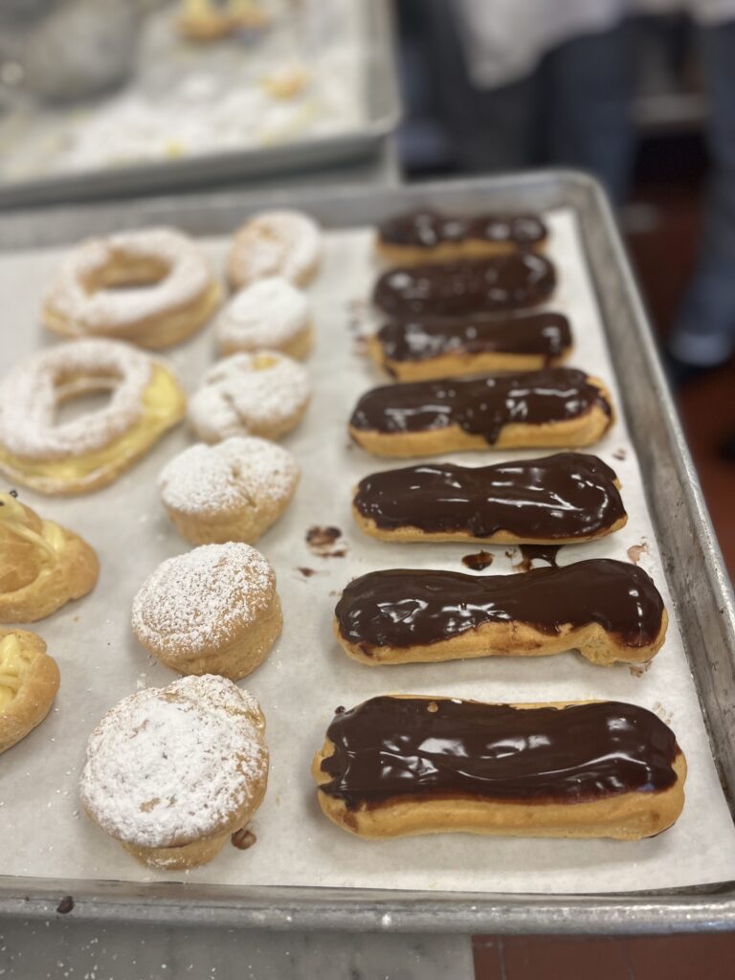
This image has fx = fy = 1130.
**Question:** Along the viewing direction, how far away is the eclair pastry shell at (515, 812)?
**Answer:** roughly 40.3 centimeters

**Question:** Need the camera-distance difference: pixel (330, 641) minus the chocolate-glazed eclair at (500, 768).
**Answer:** roughly 6.1 centimeters

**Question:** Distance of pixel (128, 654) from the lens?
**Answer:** roughly 47.5 centimeters

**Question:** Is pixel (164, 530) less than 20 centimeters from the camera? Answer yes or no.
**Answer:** no

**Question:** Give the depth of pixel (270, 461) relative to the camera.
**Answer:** roughly 50.4 centimeters

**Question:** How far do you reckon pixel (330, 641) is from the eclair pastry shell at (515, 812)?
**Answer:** roughly 10.8 centimeters

